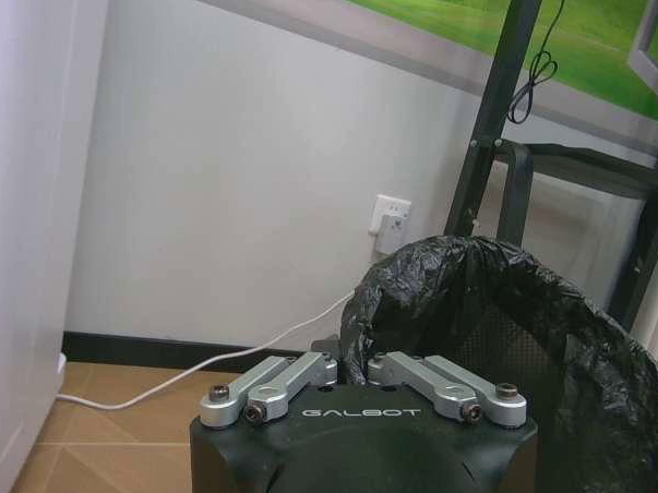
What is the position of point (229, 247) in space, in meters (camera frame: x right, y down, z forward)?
(-0.196, 0.001, 0.848)

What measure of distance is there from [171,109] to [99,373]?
1.634 ft

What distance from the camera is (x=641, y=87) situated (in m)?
1.063

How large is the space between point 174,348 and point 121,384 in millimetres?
114

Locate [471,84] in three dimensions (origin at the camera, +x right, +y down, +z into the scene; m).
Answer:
(0.305, -0.346, 0.922)

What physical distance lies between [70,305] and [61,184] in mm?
424

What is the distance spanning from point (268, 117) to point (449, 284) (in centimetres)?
63.9

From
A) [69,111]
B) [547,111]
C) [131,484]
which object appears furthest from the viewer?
[547,111]

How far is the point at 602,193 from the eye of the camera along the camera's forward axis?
1.112m

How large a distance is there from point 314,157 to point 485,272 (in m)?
0.623

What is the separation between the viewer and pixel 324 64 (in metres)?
0.819

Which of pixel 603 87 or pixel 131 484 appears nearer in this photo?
pixel 131 484

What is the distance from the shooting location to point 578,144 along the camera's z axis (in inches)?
41.24

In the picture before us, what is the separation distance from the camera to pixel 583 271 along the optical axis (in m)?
1.152

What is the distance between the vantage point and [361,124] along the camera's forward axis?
87.0 centimetres

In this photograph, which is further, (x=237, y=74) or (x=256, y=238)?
(x=256, y=238)

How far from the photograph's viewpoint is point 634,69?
1043 millimetres

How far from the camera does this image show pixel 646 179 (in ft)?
2.422

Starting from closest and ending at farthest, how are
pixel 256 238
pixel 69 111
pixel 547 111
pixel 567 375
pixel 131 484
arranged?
pixel 567 375 → pixel 69 111 → pixel 131 484 → pixel 256 238 → pixel 547 111

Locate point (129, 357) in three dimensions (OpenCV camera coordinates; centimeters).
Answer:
(-38.7, 21.5, 82.8)

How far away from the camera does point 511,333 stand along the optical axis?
292 millimetres

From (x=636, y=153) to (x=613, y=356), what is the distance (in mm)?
1089

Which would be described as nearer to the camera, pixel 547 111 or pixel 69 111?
pixel 69 111
